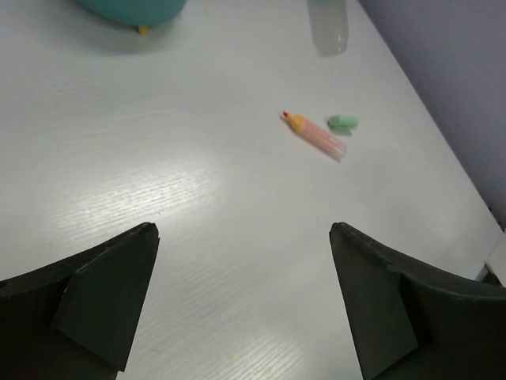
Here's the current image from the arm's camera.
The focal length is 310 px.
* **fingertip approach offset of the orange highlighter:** 236 millimeters
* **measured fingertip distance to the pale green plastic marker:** 333 millimeters
